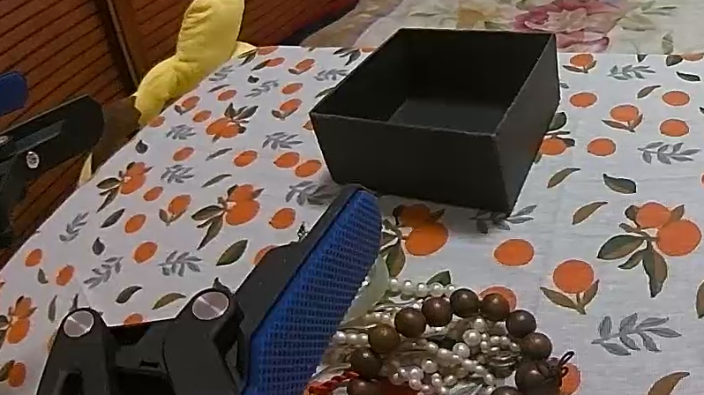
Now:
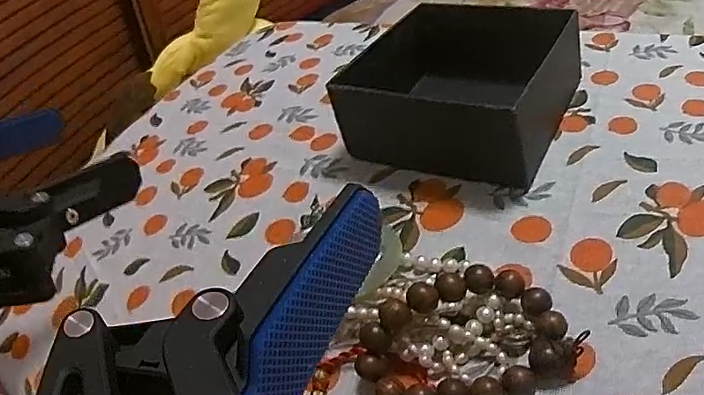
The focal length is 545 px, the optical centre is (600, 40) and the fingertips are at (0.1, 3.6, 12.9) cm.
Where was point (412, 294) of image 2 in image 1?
[400, 318]
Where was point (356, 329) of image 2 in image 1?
[347, 353]
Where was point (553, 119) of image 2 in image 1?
[533, 143]
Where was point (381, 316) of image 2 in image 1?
[371, 340]
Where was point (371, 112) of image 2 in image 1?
[354, 139]
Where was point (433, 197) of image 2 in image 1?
[417, 222]
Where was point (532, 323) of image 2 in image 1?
[517, 344]
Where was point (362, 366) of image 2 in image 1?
[354, 390]
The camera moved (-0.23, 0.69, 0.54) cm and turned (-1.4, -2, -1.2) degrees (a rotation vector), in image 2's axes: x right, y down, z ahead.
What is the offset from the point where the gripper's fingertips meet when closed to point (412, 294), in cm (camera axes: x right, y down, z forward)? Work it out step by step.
In image 1: (400, 318)
Lens distortion: too large to triangulate
Depth ≈ 19.7 cm
Right of the camera ≈ -7.8 cm
Down from the camera ≈ 10.4 cm
Offset = (right, down, depth) − fingertips = (-7.8, 10.4, 19.7) − (0.1, 3.6, 12.9) = (-7.9, 6.8, 6.8) cm
Between the fingers? no
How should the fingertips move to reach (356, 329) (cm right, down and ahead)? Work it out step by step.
In image 1: (347, 353)
Lens distortion: too large to triangulate
Depth ≈ 20.3 cm
Right of the camera ≈ -11.0 cm
Down from the camera ≈ 13.1 cm
Offset = (right, down, depth) − fingertips = (-11.0, 13.1, 20.3) − (0.1, 3.6, 12.9) = (-11.1, 9.5, 7.4) cm
Between the fingers? no
